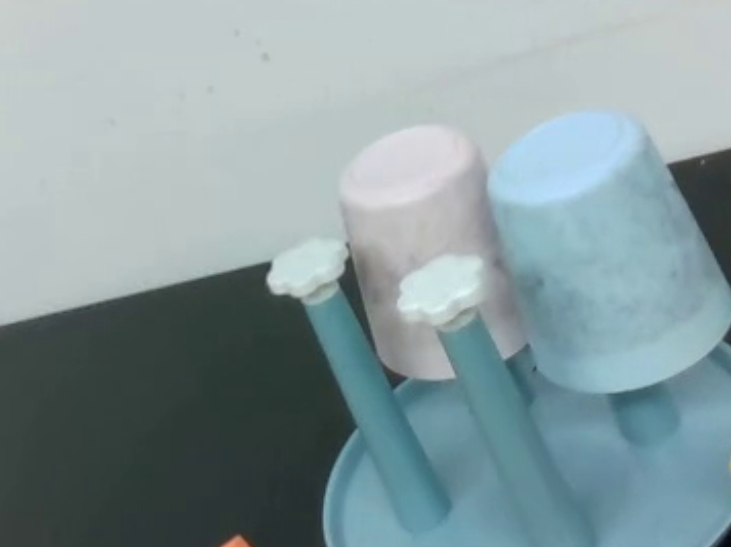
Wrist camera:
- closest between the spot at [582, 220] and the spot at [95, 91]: The spot at [582, 220]
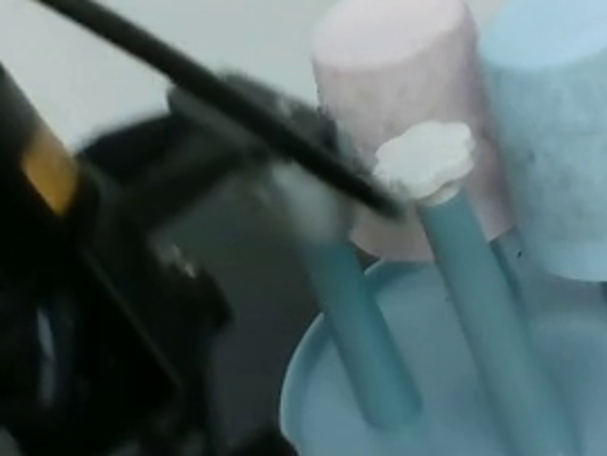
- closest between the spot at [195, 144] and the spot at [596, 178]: The spot at [195, 144]
